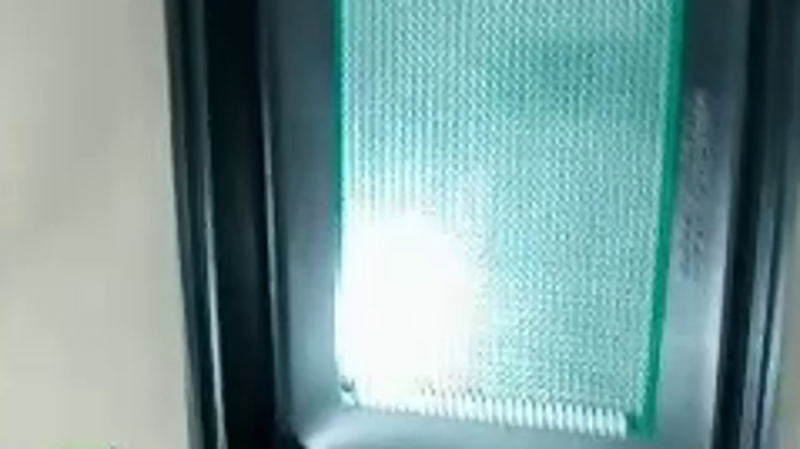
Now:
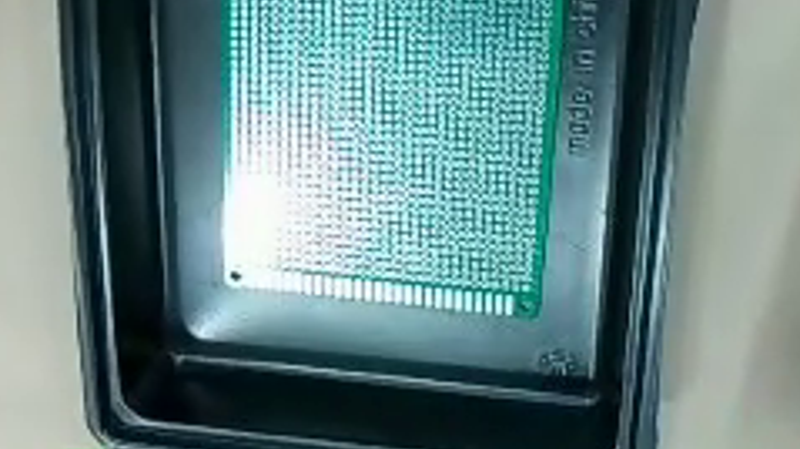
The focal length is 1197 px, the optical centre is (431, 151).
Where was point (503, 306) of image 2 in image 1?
[616, 425]
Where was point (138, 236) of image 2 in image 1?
[253, 352]
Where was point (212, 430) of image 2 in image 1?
out of view
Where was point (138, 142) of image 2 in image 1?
[253, 260]
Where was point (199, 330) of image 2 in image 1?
[311, 444]
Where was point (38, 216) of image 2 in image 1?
[154, 328]
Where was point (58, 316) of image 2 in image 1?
[173, 427]
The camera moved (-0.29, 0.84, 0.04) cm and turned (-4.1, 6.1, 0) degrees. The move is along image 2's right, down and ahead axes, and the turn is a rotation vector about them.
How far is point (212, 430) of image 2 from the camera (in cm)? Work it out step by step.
In image 1: out of view, so can't triangulate
Depth by eye ~ 28.6 cm
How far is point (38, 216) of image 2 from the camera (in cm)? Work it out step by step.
In image 1: (154, 328)
Lens distortion: too large to triangulate
Depth by eye ~ 30.6 cm
